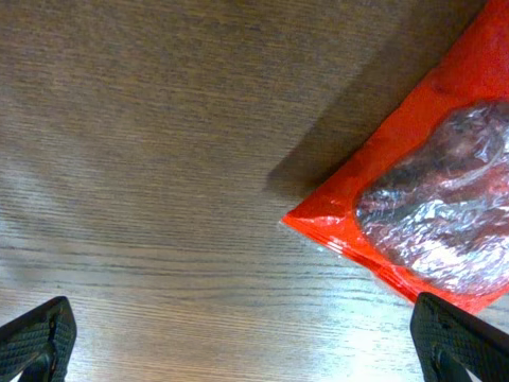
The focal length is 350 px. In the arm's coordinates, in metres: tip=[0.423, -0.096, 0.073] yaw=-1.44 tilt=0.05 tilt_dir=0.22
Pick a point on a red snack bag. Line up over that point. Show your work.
Red snack bag: pixel (449, 206)
Where the gripper would land: (244, 194)
Error right in the picture ≈ 0.082 m
Error up in the picture ≈ 0.009 m, after correcting for the viewing angle (in raw pixels, the point is below the landing spot)
Picture right, in the arm's axes = (cos(yaw), sin(yaw)) = (cos(-1.44), sin(-1.44)) = (0.130, -0.991)
Picture up, in the arm's axes = (-sin(yaw), cos(yaw)) = (0.991, 0.130)
Move = error right · picture right + error up · picture up = 0.082 · (0.130, -0.991) + 0.009 · (0.991, 0.130) = (0.020, -0.080) m
Target = tip + move = (0.423, -0.096) + (0.020, -0.080) = (0.443, -0.176) m
Length of the move = √(0.020² + (-0.080)²) = 0.082 m
Lined up already (within 0.02 m)? 0.082 ≥ 0.02, so no
